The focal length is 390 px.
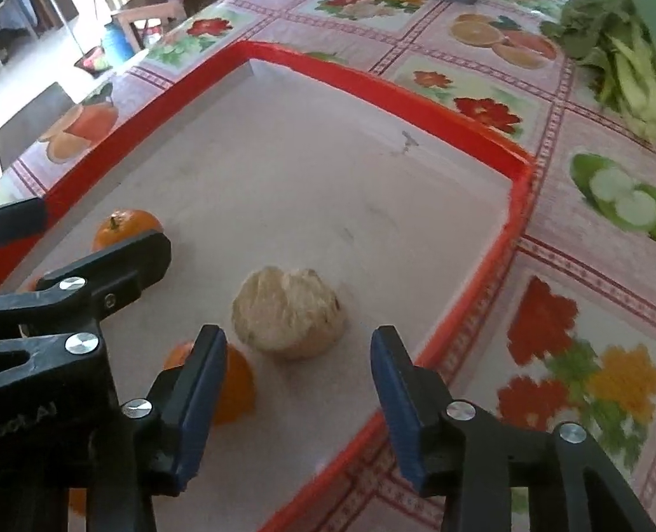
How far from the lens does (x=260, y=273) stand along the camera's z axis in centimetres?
14.1

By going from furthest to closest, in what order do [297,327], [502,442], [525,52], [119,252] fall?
1. [525,52]
2. [297,327]
3. [119,252]
4. [502,442]

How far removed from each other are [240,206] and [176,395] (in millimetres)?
124

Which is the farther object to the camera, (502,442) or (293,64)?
(293,64)

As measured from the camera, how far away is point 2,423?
0.053 m

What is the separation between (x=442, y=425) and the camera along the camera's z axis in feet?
0.250

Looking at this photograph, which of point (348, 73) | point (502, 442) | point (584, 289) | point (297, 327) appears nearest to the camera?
point (502, 442)

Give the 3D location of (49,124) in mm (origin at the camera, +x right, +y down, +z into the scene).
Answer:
(-673, -335, 728)

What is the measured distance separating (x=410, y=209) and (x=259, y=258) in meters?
0.074

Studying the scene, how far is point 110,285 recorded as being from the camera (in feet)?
0.328

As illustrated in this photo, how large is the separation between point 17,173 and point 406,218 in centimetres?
27.7

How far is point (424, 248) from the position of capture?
170 mm

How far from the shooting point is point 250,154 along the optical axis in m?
0.207

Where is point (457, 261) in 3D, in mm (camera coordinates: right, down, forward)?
(57, -1, 165)

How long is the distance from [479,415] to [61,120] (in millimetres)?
331

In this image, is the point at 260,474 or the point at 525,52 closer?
the point at 260,474

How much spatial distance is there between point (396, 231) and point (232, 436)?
0.369 feet

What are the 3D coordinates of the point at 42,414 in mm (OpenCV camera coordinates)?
(-57, 32, 60)

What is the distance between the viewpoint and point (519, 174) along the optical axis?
158mm

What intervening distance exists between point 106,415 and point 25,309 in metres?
0.033

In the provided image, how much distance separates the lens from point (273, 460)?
13.4cm

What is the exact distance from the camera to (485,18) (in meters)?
0.263
